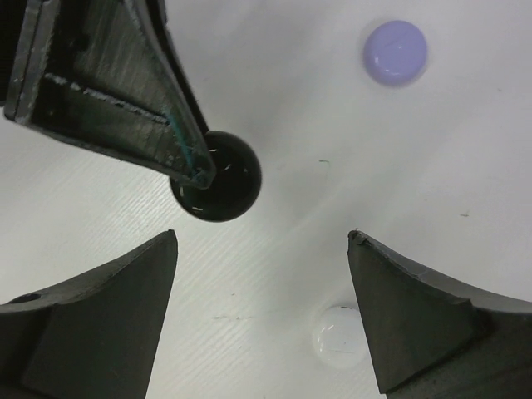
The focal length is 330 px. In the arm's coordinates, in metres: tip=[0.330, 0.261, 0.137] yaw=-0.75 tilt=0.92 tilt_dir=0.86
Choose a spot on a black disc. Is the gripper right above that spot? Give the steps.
Black disc: at (231, 194)
Where the gripper would land: (269, 225)
Offset right in the image ~ -0.016 m
Offset up in the image ~ 0.020 m
Image right, in the arm's axes = (cos(yaw), sin(yaw)) = (cos(-0.75), sin(-0.75)) = (0.732, -0.682)
Image up, in the arm's axes = (-sin(yaw), cos(yaw)) = (0.682, 0.732)
Move = offset right * image right + offset up * image up = -0.016 * (0.732, -0.682) + 0.020 * (0.682, 0.732) = (0.002, 0.026) m
New position = tip + move = (0.330, 0.261) + (0.002, 0.026) = (0.332, 0.287) m
Distance to move = sqrt(0.002**2 + 0.026**2) = 0.026 m
Lined up (within 0.02 m)? 0.026 >= 0.02, so no
